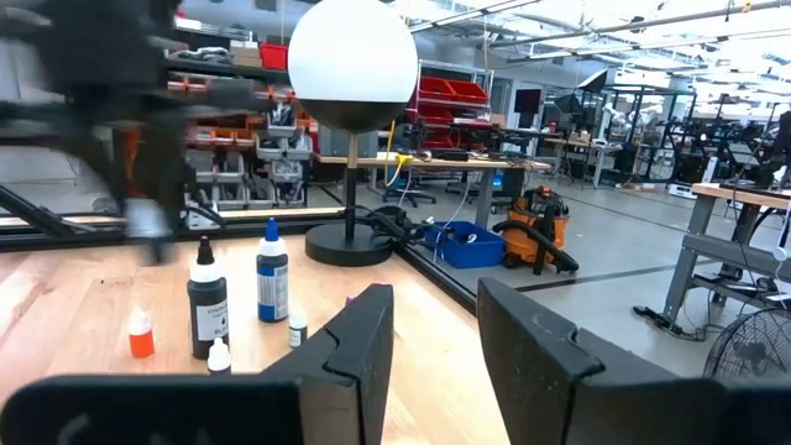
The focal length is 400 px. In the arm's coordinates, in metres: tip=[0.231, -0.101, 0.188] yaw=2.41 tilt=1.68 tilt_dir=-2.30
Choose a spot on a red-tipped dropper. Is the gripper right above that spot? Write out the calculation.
Red-tipped dropper: at (141, 333)
Spot straight below the gripper: below the picture
Error right in the picture ≈ -0.244 m
Error up in the picture ≈ 0.242 m
Picture right, in the arm's axes = (cos(yaw), sin(yaw)) = (cos(2.41), sin(2.41)) = (-0.744, 0.668)
Picture up, in the arm's axes = (-sin(yaw), cos(yaw)) = (-0.668, -0.744)
Move = error right · picture right + error up · picture up = -0.244 · (-0.744, 0.668) + 0.242 · (-0.668, -0.744) = (0.020, -0.343) m
New position = tip + move = (0.231, -0.101) + (0.020, -0.343) = (0.251, -0.444) m
Distance to move = √(0.020² + (-0.343)²) = 0.344 m
Lined up (within 0.02 m)? 0.344 ≥ 0.02, so no
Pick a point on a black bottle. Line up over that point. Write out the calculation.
Black bottle: at (207, 302)
Spot straight below the gripper: below the picture
Error right in the picture ≈ -0.181 m
Error up in the picture ≈ 0.245 m
Picture right, in the arm's axes = (cos(yaw), sin(yaw)) = (cos(2.41), sin(2.41)) = (-0.744, 0.668)
Picture up, in the arm's axes = (-sin(yaw), cos(yaw)) = (-0.668, -0.744)
Move = error right · picture right + error up · picture up = -0.181 · (-0.744, 0.668) + 0.245 · (-0.668, -0.744) = (-0.029, -0.303) m
New position = tip + move = (0.231, -0.101) + (-0.029, -0.303) = (0.202, -0.404) m
Distance to move = √((-0.029)² + (-0.303)²) = 0.304 m
Lined up already (within 0.02 m)? 0.304 ≥ 0.02, so no
